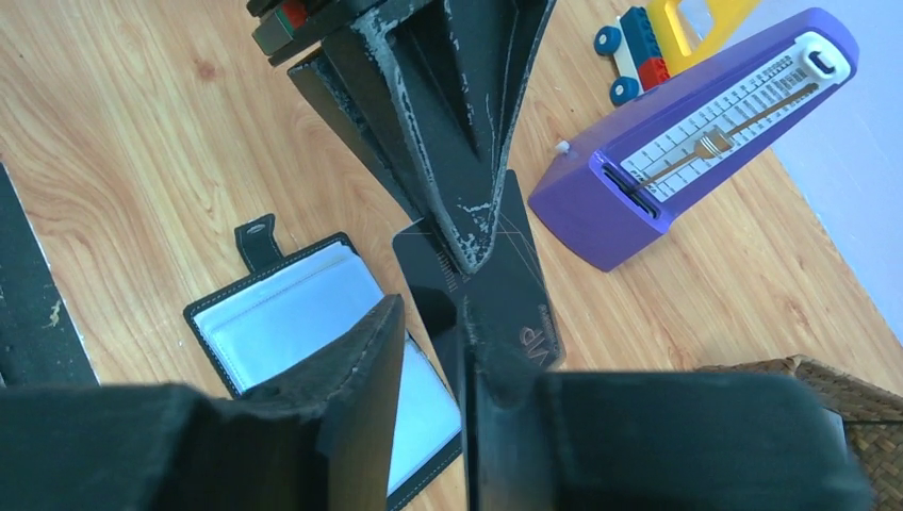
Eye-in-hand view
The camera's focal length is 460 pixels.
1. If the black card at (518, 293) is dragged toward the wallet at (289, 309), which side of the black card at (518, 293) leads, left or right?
left
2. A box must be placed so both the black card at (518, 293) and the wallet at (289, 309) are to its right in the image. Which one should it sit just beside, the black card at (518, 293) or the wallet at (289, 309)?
the wallet
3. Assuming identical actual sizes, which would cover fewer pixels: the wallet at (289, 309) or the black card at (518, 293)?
the wallet
